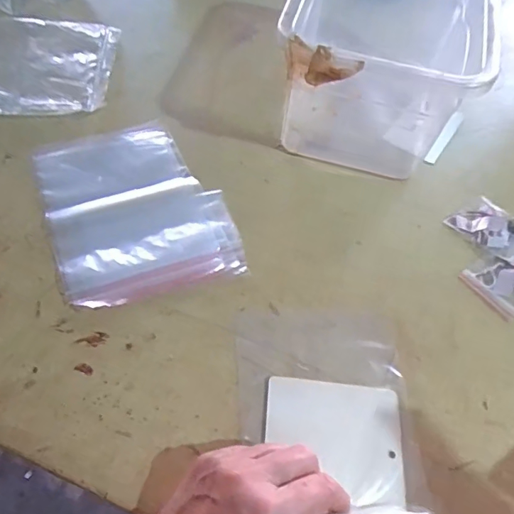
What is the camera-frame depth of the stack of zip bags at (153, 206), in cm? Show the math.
Edges: (48, 235), (221, 191)
True size across the view ≈ 16.2 cm
Size in pixels = √((221 - 48)² + (235 - 191)²) = 179 px
Focal length ≈ 490 px
Distance from the camera = focal length × true size / size in pixels = 490 × 16.2 / 179 = 44.3 cm
